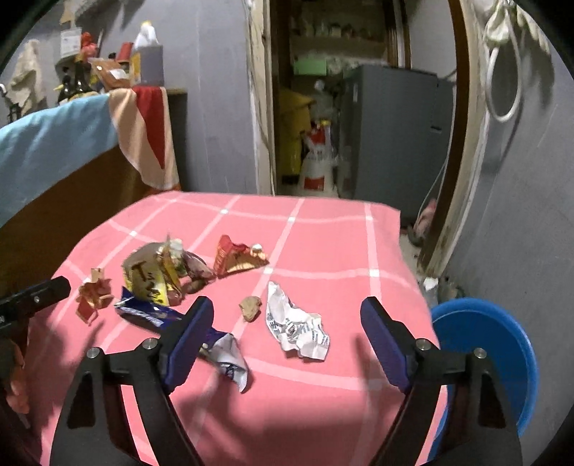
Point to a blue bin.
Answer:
(502,344)

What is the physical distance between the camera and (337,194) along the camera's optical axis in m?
1.508

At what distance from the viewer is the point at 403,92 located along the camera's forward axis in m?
0.703

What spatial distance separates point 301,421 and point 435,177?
118.6 cm

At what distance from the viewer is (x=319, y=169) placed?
1.487 metres

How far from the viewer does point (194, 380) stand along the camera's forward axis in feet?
0.397

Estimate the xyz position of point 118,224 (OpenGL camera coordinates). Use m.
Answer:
(-0.262, 0.022, -0.275)

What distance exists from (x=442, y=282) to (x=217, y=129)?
3.416 feet

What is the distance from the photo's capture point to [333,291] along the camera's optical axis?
7.31 inches

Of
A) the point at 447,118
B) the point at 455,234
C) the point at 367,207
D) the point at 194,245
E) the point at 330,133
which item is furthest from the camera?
the point at 330,133

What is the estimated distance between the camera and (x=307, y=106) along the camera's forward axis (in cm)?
130.1

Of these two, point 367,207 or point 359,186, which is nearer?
point 367,207

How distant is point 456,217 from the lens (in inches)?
25.20

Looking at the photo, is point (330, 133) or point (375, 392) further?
point (330, 133)

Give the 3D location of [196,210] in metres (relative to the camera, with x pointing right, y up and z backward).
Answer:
(-0.138, 0.044, -0.325)

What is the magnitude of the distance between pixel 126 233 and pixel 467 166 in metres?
0.936

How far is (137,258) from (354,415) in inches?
7.76

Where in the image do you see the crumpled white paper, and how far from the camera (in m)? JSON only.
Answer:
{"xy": [298, 324], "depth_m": 0.147}

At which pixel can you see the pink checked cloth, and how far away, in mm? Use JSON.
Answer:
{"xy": [323, 233], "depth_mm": 266}

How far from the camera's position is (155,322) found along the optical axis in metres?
0.125
